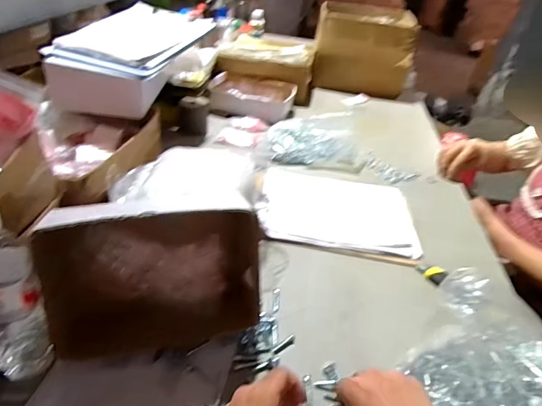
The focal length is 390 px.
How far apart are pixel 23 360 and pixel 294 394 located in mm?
330

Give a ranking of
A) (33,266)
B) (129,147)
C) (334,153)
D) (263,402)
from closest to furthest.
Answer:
1. (263,402)
2. (33,266)
3. (129,147)
4. (334,153)

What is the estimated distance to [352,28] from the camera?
1.428 meters

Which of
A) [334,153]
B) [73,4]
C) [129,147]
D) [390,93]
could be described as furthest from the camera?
[390,93]

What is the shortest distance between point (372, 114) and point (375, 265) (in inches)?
30.31

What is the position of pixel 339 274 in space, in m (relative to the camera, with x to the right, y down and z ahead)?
(0.114, 0.120, 0.669)

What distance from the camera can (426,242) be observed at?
77.0cm

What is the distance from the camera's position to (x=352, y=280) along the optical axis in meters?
0.659

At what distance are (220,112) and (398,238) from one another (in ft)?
2.039

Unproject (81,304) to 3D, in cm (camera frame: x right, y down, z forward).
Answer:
(-23.5, 12.6, 46.8)

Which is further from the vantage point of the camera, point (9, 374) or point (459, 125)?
point (459, 125)

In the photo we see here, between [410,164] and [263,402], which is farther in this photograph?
[410,164]

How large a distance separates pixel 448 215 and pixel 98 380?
2.428ft

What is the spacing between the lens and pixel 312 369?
52.3 centimetres

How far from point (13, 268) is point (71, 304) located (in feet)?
0.282

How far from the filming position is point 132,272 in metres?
0.527

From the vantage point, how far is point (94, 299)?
1.584 ft

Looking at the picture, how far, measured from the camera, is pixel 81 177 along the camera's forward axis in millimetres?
600

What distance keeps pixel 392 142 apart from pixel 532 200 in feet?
1.375

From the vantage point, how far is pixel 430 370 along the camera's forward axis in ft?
1.715

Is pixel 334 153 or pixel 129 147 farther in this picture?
pixel 334 153

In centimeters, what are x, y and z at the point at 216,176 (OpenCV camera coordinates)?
(-9.1, -4.4, 64.0)

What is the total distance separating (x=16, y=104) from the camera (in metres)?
0.467
